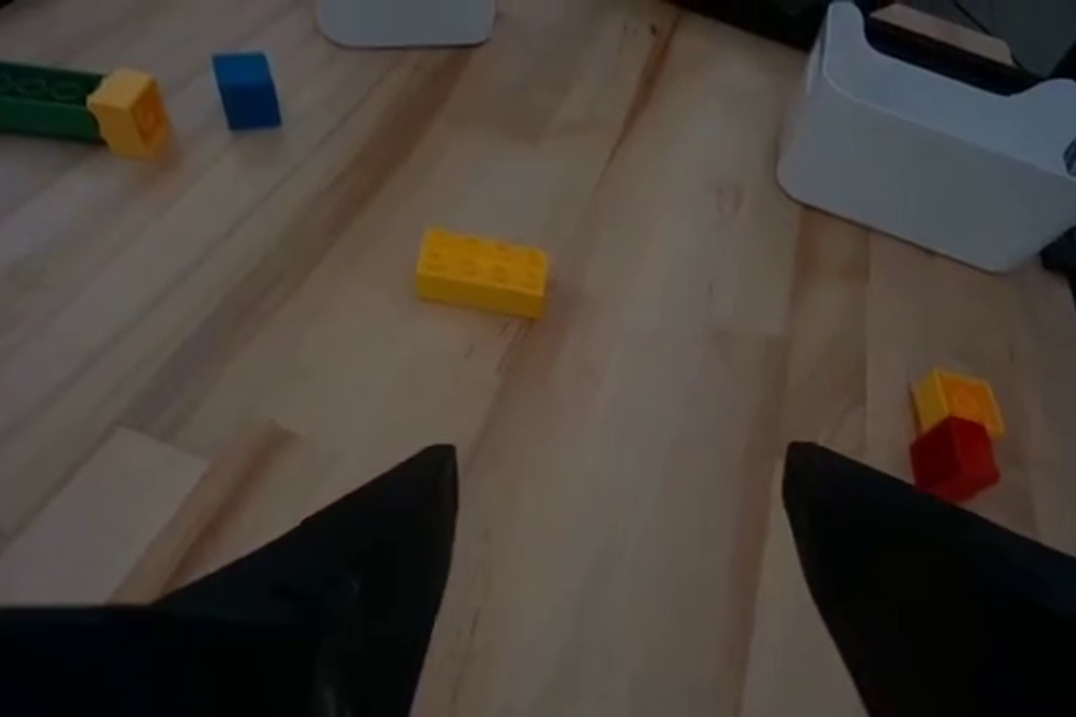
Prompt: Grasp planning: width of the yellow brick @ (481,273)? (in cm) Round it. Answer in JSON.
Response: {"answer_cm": 4}

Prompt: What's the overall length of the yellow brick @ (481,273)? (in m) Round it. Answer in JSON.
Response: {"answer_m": 0.06}

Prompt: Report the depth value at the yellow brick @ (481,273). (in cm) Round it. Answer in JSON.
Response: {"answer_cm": 32}

